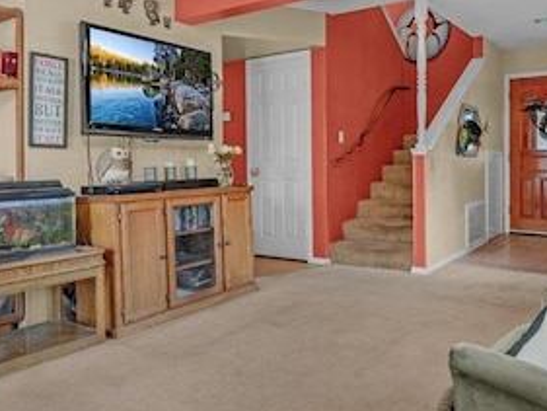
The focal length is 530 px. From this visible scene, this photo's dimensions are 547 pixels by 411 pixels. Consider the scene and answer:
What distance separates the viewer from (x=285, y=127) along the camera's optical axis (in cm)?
558

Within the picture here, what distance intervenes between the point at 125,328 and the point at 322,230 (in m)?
2.55

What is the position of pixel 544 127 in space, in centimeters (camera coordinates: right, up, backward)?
(361, 104, -667)

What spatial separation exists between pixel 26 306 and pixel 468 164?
14.2 ft

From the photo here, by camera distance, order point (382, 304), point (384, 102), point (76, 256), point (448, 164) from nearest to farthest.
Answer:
point (76, 256)
point (382, 304)
point (448, 164)
point (384, 102)

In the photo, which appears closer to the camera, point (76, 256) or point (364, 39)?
point (76, 256)

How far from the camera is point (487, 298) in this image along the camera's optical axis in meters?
3.79

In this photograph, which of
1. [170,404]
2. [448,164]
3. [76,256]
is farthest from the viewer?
[448,164]

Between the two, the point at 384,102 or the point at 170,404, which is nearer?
the point at 170,404

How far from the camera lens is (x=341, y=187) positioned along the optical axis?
5543 mm

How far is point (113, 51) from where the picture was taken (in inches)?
145

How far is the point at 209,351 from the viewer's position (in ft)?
9.72

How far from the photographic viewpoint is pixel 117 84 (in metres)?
3.71

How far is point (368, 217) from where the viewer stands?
18.9 feet

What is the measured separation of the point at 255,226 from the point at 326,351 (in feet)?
10.3

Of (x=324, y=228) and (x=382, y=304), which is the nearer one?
(x=382, y=304)

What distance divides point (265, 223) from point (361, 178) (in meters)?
1.17

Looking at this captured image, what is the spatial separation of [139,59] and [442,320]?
2.75 metres

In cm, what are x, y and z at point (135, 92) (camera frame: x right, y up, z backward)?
(-96, 82, -382)

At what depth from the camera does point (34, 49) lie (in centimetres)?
340

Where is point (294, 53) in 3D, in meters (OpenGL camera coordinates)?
(0.25, 1.60, -5.44)

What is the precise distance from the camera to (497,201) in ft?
21.7

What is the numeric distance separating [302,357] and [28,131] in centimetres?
217
